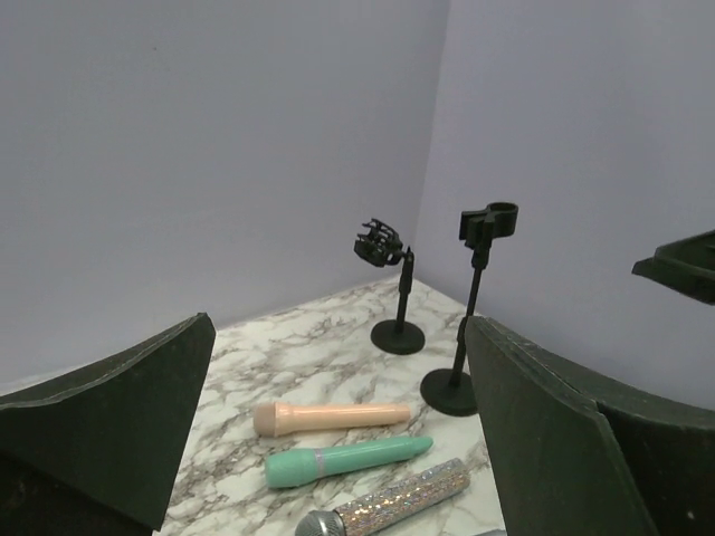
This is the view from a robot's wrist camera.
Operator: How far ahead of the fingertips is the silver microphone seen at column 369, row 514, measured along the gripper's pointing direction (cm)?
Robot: Approximately 2.5 cm.
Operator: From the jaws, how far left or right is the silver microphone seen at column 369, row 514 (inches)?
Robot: 0.6 in to the right, roughly.
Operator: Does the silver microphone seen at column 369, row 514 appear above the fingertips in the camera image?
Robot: No.
